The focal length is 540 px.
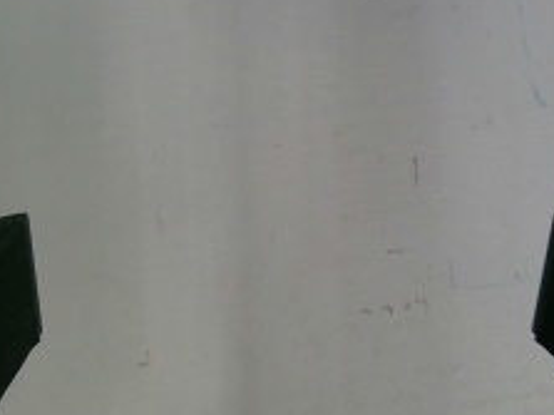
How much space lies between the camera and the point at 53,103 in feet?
0.80

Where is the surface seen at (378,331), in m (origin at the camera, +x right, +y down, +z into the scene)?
(0.048, 0.059, 0.262)

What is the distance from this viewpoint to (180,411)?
0.25 m

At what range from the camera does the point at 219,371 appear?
0.25 m

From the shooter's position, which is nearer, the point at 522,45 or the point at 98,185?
the point at 98,185

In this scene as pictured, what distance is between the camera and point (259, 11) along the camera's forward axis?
0.845 feet

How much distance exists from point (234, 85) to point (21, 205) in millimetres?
114

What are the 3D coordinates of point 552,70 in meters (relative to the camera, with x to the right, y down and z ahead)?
(0.137, -0.068, 0.278)

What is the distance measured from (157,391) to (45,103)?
143 millimetres

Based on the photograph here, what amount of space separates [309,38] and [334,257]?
105 mm

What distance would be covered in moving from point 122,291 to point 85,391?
0.159 ft

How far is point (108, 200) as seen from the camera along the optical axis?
246 mm

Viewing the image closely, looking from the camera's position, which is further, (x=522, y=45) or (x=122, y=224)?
(x=522, y=45)

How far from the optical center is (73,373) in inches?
9.52

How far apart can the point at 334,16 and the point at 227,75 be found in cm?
6.0

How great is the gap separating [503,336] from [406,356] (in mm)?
49

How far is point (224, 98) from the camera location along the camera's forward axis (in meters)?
0.25

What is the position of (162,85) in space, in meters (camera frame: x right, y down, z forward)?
(-0.054, -0.057, 0.250)

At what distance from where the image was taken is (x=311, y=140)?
260 millimetres

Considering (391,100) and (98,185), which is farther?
(391,100)

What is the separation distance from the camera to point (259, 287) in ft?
0.83
